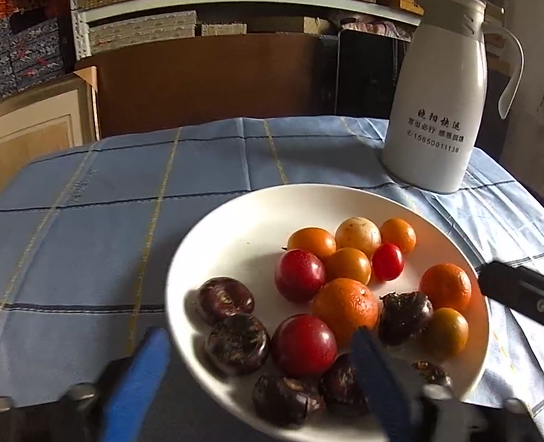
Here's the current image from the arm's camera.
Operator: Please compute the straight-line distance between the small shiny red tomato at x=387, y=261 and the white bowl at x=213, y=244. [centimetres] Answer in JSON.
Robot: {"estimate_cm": 14.9}
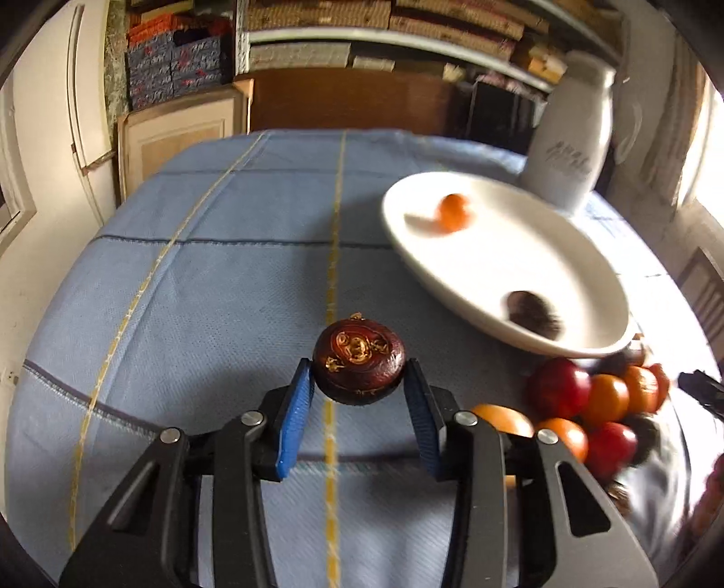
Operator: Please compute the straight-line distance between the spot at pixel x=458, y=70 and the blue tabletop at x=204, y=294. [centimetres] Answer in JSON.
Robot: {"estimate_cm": 130.8}
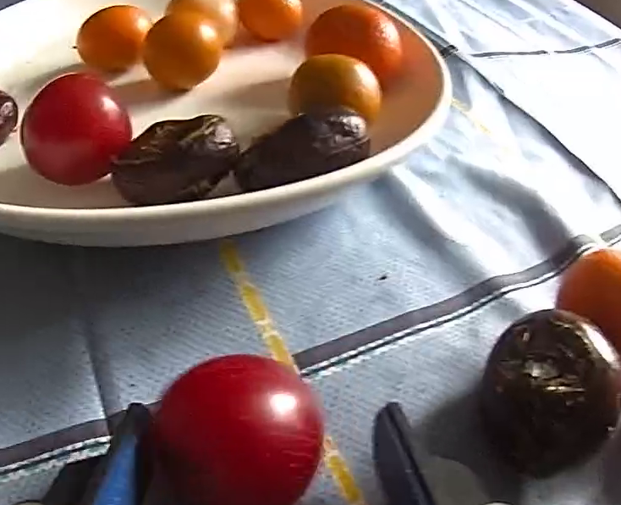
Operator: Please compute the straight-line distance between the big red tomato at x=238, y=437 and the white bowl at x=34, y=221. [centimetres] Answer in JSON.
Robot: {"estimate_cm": 8.0}
